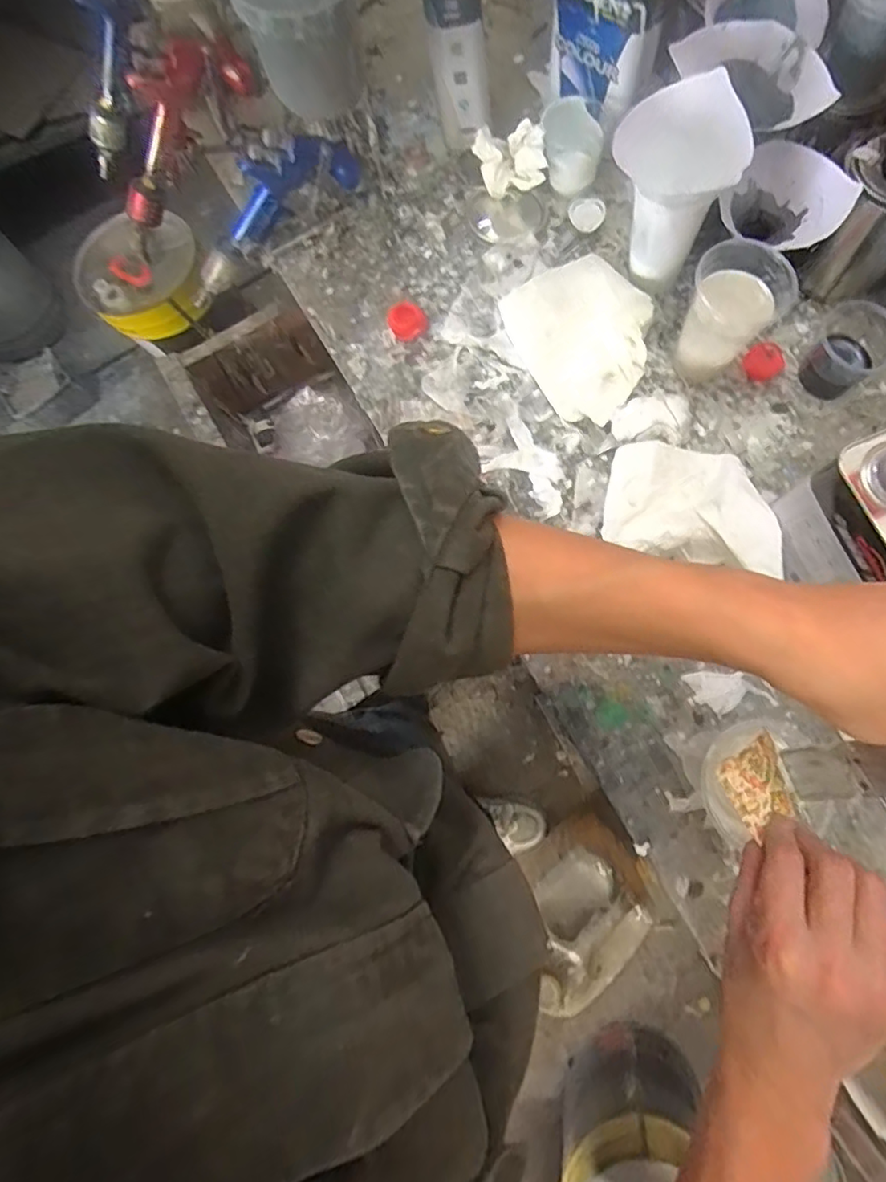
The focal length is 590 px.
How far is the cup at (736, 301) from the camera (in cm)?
57.0
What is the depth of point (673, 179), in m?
0.535
